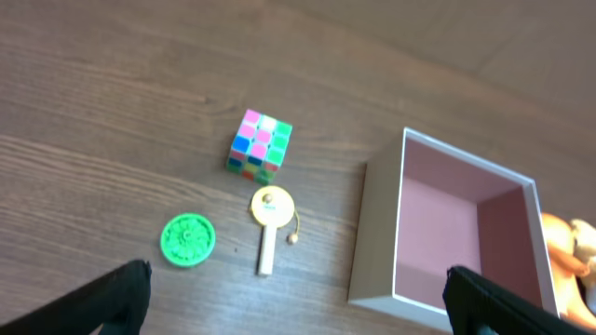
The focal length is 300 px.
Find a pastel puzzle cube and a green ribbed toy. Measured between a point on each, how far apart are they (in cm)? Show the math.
Pastel puzzle cube: pixel (262, 140), depth ≈ 33.0 cm
Green ribbed toy: pixel (189, 232), depth ≈ 29.9 cm
Offset in the image plane ≈ 11.6 cm
Depth offset = 33.0 - 29.9 = 3.1 cm
Straight-line distance = √(offset in the image plane² + depth offset²) = √(11.6² + 3.1²) = 12.0 cm
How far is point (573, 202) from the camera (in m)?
0.54
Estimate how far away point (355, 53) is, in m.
0.53
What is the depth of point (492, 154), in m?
0.53
